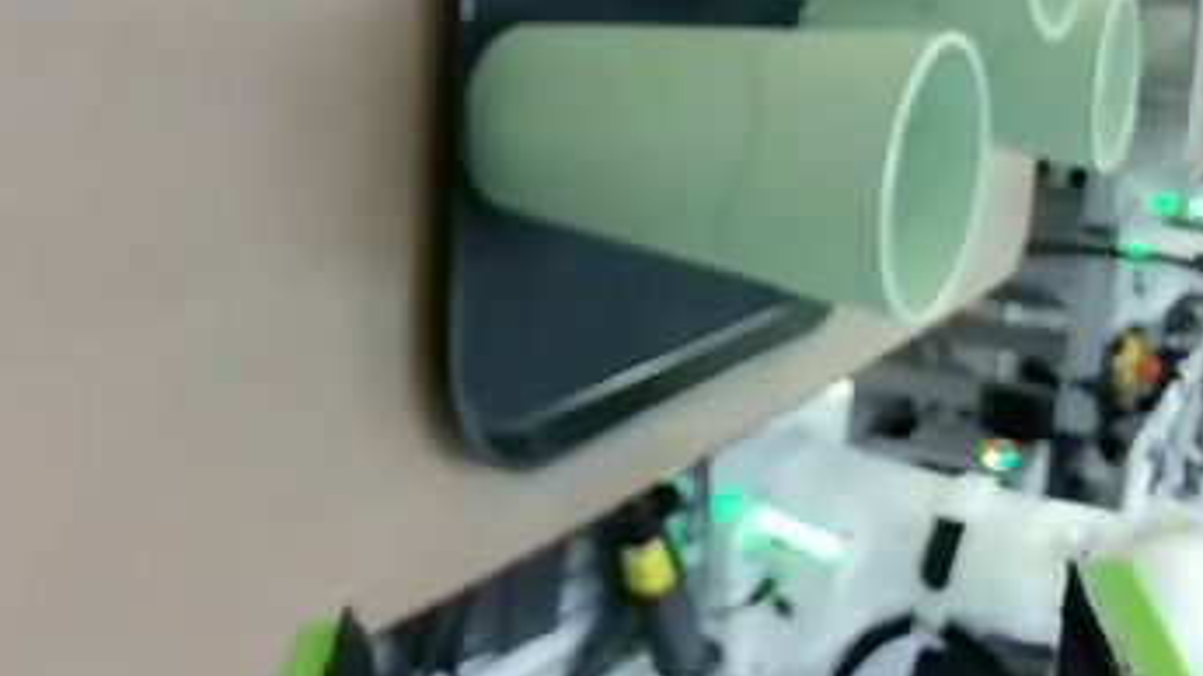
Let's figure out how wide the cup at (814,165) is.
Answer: Around 7.3 cm.
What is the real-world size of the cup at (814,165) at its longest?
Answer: Around 17.2 cm.
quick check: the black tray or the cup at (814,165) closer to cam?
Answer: The cup.
